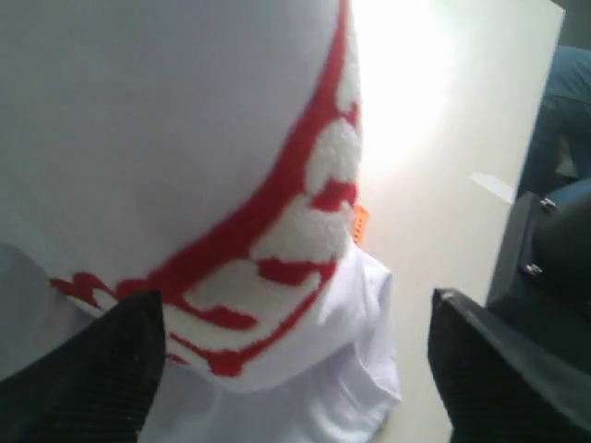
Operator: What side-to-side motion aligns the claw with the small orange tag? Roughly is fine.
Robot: 51 mm right
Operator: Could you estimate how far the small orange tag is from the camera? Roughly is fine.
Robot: 350 mm
